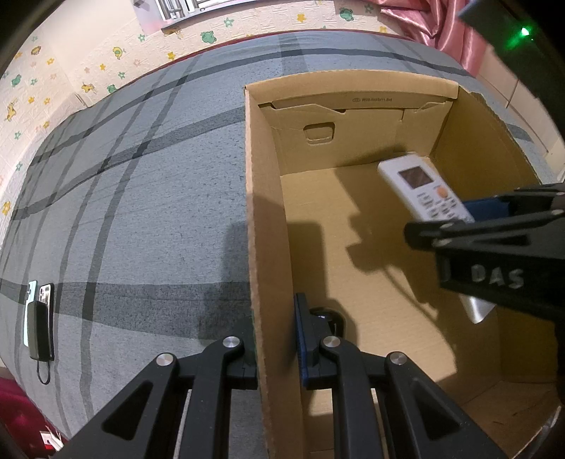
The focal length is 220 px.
If you measured straight from the cardboard box at (268, 219) to the white remote control at (424, 191) with a ruler, what would you get? Roughly is fine.
11 cm
If you measured straight from the grey plaid cover at (141, 212) to point (342, 319) with a ruler, what would you get? Roughly is fine.
27 cm
If you measured straight from point (235, 60) to point (329, 93) with a ruler, what would you get? Roughly is fine.
50 cm
If you measured straight from point (397, 288) to point (267, 103) with a ruler, what would you get? Roughly is fine.
19 cm
If you measured straight from point (263, 140) to point (185, 365) with a ruler, what would you get? Roughly is fine.
14 cm
Point (329, 93): less than 7 cm from camera? (Y/N)
N
Is the white remote control at (424, 191) further away from the camera than the grey plaid cover at (141, 212)? (Y/N)
N
Estimate how far from the lens the cardboard box at (268, 219) is. Roughly is fine.
11 cm
